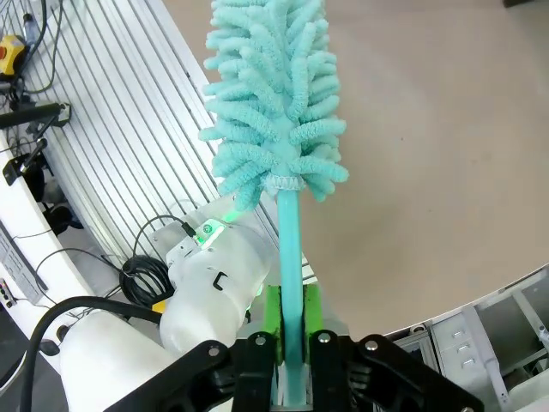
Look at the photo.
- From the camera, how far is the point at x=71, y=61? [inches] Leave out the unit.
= 19.7
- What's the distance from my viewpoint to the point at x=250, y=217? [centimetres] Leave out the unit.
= 56.1
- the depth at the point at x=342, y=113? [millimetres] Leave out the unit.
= 345
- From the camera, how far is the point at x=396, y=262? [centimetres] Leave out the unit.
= 40.9
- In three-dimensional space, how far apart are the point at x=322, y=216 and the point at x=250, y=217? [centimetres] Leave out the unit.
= 19.1
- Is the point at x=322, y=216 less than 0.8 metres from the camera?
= yes
